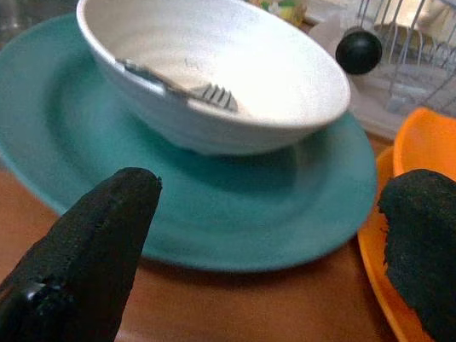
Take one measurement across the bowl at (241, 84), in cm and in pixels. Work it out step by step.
Physical size ≈ 13.1 cm
Edges: (78, 23), (334, 120)
Size in the image = √((334 - 78)² + (120 - 23)²) = 274 px
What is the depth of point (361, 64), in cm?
35.5
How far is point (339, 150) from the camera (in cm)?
23.3
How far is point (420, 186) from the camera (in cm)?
8.5
